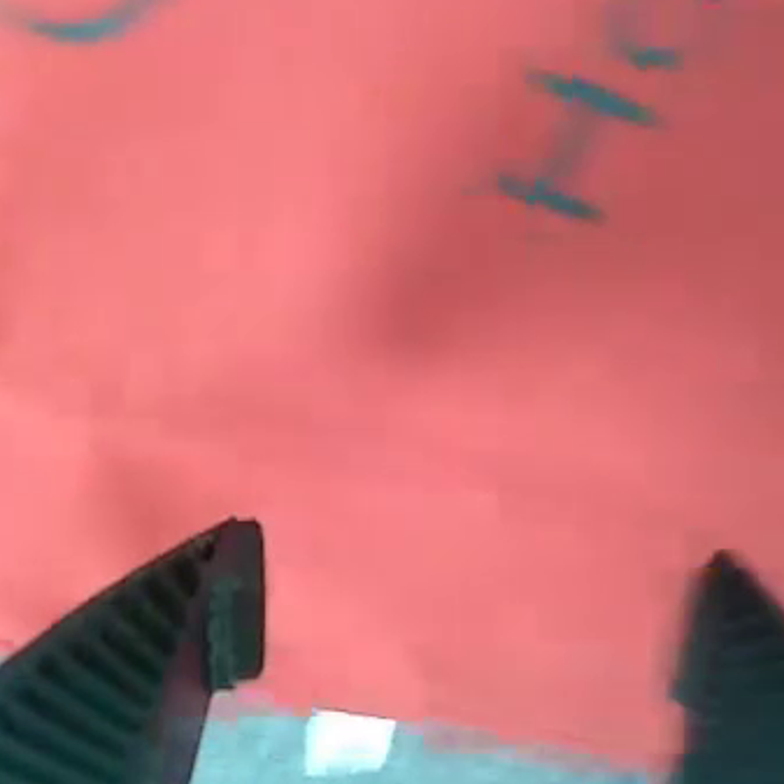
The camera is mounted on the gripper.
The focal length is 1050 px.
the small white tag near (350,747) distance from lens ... 20.4 cm
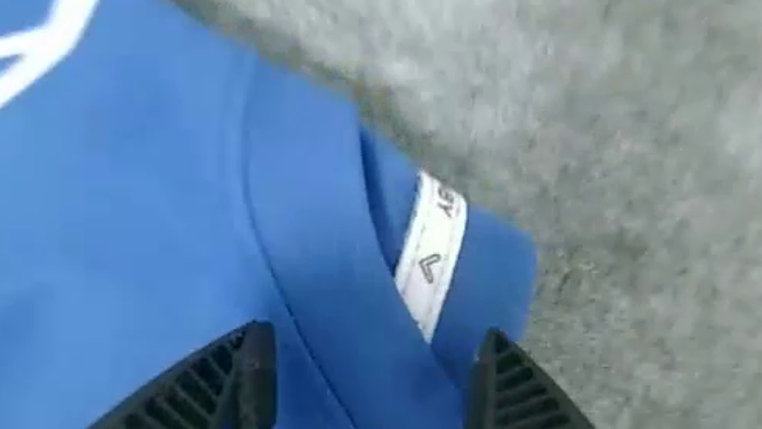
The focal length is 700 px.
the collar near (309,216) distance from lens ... 13.4 cm
